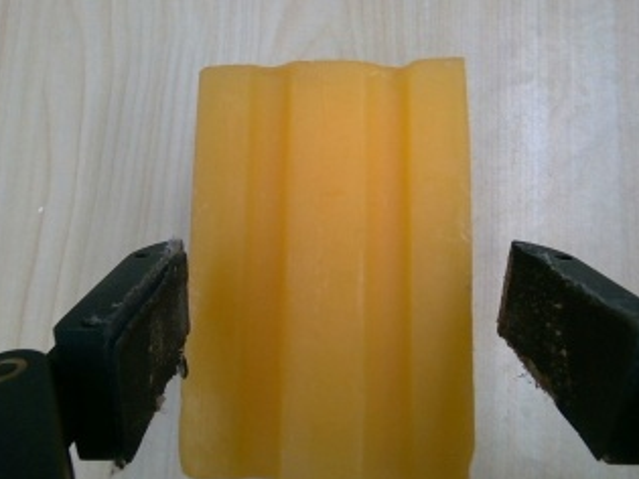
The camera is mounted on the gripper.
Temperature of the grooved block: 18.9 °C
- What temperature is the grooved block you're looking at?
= The grooved block is at 18.9 °C.
- In this picture, how far from the camera is the spot at pixel (323, 94) in millimetres? Just the number.
= 114
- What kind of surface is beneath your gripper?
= A pale wood-grain surface
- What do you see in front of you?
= A translucent orange-yellow block with lengthwise grooves lies on a pale wood-grain surface, between the two worn black fingers of my gripper.
- How far does the camera sit from the orange block @ (329, 270) in millimetres? Just the number.
= 108
- How far apart, point to point, are the orange block @ (329, 270) and the spot at pixel (585, 457) in millimetres? Just the number.
= 149
